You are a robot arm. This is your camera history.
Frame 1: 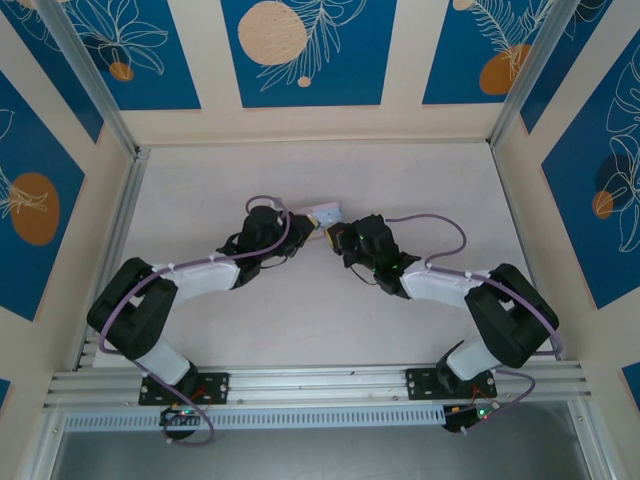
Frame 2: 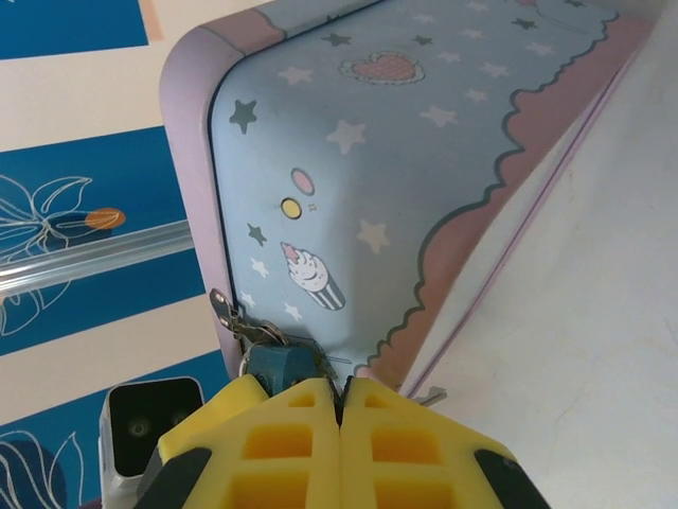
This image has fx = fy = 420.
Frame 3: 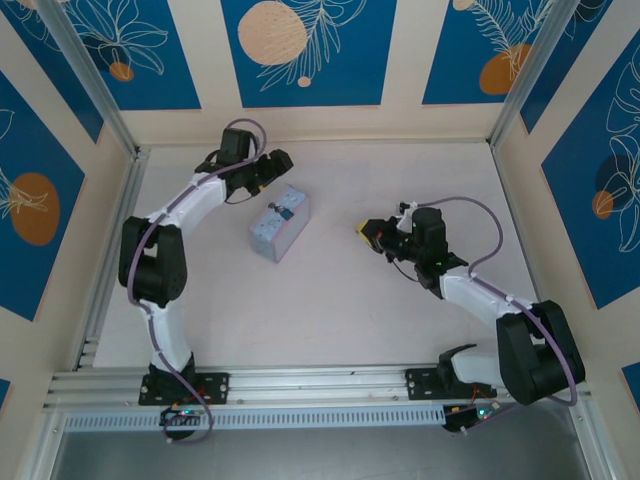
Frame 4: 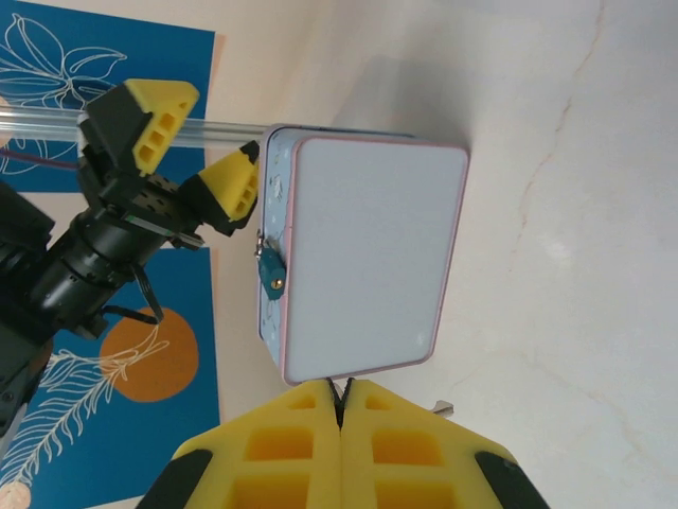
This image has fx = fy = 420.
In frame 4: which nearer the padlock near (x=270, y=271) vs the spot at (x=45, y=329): The padlock near (x=270, y=271).
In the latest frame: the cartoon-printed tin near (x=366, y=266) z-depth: 28 cm.
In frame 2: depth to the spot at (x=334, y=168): 8 cm.
